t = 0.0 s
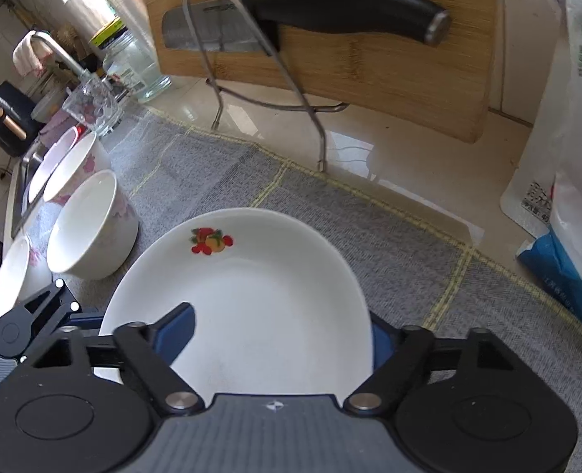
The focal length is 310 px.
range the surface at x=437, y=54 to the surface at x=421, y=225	9.6 cm
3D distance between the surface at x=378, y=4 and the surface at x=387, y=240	12.4 cm
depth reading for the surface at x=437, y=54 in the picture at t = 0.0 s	10.9 cm
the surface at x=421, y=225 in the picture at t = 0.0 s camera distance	17.0 cm
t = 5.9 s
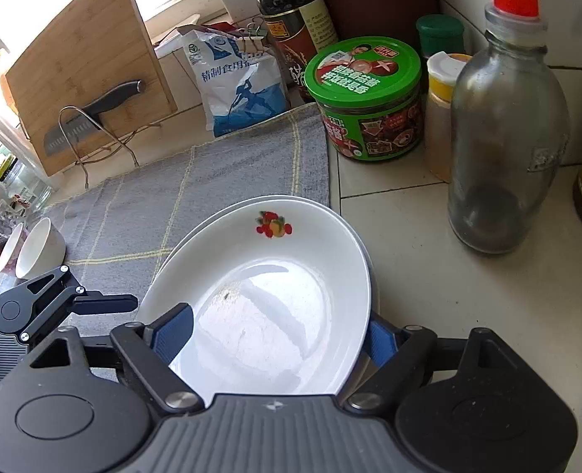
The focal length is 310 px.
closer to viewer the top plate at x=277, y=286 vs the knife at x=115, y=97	the top plate
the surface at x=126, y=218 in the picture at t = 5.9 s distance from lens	36.2 cm
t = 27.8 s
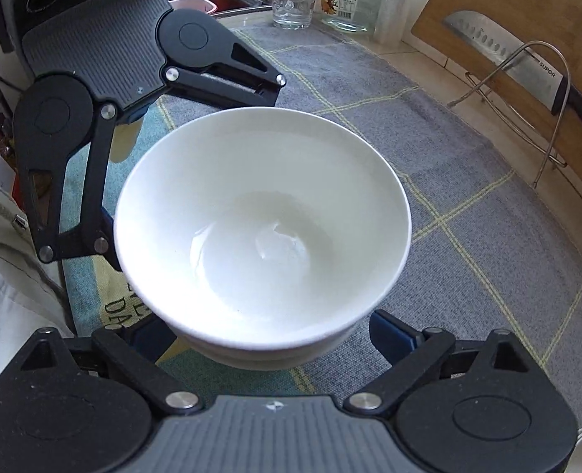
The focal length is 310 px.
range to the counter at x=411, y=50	42.7 cm
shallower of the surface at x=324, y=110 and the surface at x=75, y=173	the surface at x=75, y=173
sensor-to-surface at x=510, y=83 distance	25.7 cm
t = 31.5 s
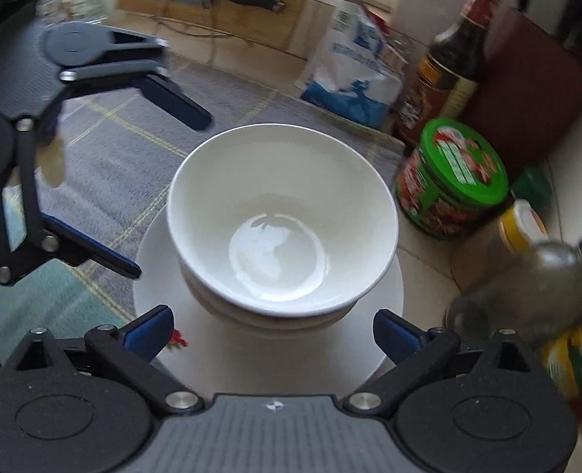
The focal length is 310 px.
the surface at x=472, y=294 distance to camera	21.6 cm
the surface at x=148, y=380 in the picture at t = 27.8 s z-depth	5.8 cm
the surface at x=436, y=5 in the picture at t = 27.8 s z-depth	29.3 cm
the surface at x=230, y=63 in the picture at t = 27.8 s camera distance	14.6 cm
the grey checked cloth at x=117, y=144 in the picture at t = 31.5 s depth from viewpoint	26.7 cm
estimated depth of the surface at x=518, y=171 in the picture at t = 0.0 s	14.6 cm
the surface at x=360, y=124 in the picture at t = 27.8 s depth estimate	27.6 cm
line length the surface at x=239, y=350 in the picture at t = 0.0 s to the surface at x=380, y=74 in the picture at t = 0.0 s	16.7 cm
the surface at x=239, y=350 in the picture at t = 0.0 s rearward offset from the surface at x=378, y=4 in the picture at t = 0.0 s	7.0 cm
